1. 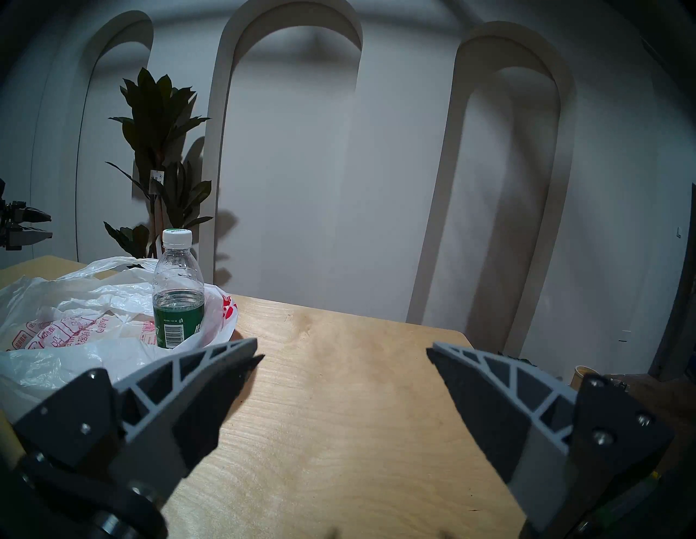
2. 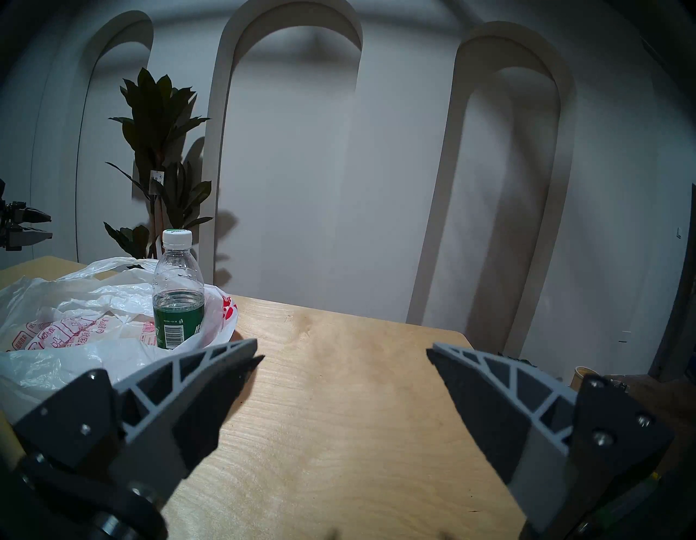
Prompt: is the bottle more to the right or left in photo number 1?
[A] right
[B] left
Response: B

